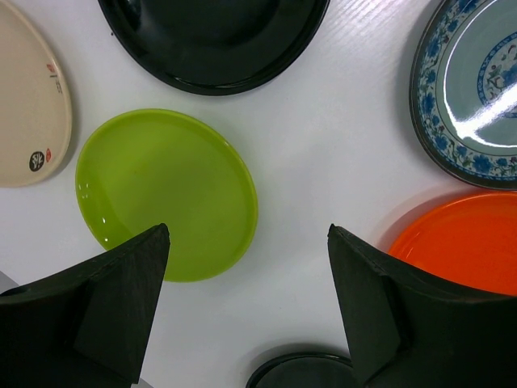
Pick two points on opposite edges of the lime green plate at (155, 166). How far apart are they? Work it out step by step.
Physical span ≈ 14.9 cm
Edges: (83, 148), (252, 236)
Span in the image = √((252 − 83)² + (236 − 148)²) = 191 px
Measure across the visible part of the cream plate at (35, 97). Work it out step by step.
Physical span ≈ 11.8 cm
Edges: (35, 30), (35, 181)
Span in the image = 181 − 30 = 151 px
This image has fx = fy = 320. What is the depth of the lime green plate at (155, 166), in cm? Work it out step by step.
Depth = focal length × physical span ÷ span in the image = 320 × 14.9 ÷ 191 = 25.0 cm
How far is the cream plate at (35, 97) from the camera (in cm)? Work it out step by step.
Depth = focal length × physical span ÷ span in the image = 320 × 11.8 ÷ 151 = 25.0 cm
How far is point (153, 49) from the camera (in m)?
0.21
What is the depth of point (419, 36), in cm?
19.9
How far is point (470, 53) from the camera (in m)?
0.20
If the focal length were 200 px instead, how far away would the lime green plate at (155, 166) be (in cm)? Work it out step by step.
Depth = focal length × physical span ÷ span in the image = 200 × 14.9 ÷ 191 = 15.6 cm
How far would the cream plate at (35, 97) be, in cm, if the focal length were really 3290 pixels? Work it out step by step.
Depth = focal length × physical span ÷ span in the image = 3290 × 11.8 ÷ 151 = 257.1 cm
